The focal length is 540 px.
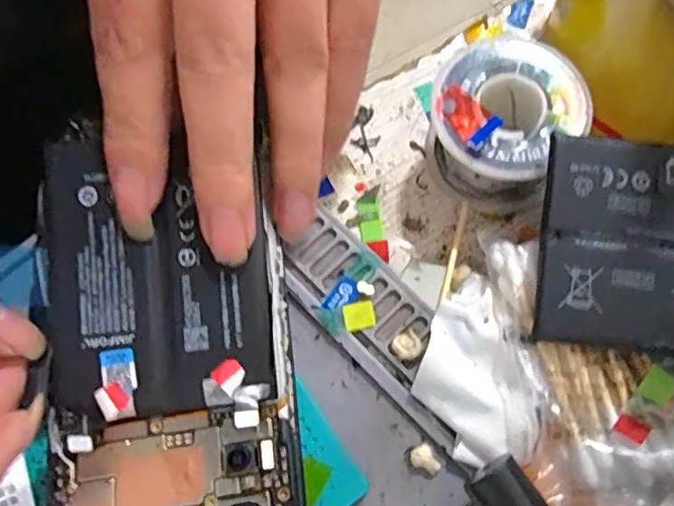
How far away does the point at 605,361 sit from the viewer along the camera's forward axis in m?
0.155

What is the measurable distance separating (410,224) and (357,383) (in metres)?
0.063

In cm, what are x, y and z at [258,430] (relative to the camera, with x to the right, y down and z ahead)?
(-2.3, 5.5, 16.6)

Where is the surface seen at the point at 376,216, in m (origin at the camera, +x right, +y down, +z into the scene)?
(0.016, -0.013, 0.204)

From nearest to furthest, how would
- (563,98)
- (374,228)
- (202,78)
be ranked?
(202,78), (563,98), (374,228)

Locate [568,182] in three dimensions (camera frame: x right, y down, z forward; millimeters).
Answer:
(72, -21, 160)

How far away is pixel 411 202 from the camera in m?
0.205

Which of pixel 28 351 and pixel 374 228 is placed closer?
pixel 28 351

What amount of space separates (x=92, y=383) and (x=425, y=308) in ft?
0.347

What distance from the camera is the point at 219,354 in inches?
6.72

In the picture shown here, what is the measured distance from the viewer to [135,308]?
0.174 metres

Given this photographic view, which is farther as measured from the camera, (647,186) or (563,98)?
(563,98)

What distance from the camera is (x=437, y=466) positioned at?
16.4cm

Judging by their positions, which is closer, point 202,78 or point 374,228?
point 202,78

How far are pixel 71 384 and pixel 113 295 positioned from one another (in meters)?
0.029

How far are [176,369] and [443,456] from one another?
3.46 inches

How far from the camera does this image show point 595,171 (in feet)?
0.522

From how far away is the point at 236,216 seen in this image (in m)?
0.167

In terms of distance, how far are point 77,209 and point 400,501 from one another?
136 mm

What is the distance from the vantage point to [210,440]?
0.545 ft

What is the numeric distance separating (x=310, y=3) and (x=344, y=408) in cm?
12.3

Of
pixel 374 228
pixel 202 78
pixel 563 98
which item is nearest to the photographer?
pixel 202 78

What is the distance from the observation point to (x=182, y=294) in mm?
175
